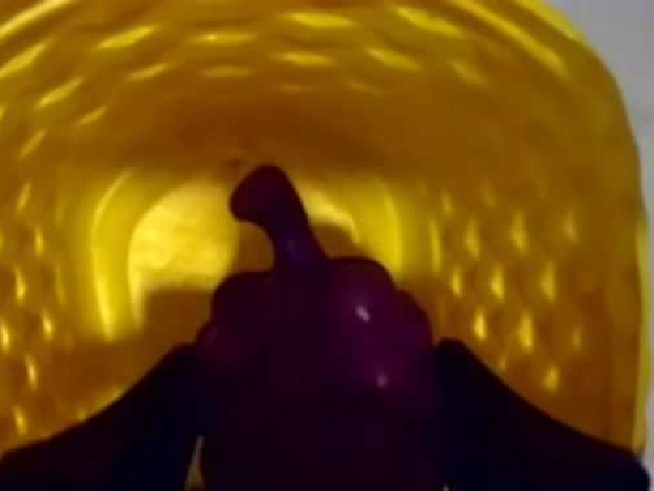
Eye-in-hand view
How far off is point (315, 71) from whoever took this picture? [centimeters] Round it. Seen from the camera, point (315, 71) lies at a depth of 16 cm.
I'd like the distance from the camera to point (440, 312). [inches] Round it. Point (440, 312) has a depth from the camera of 7 in.
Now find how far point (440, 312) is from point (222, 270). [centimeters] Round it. The distance from point (222, 270) to point (440, 312) is 8 cm.
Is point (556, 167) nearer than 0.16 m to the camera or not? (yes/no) Yes
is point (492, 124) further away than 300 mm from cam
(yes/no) No
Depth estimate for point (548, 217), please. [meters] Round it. From where the picture was taken, point (548, 217) is about 0.13 m away.
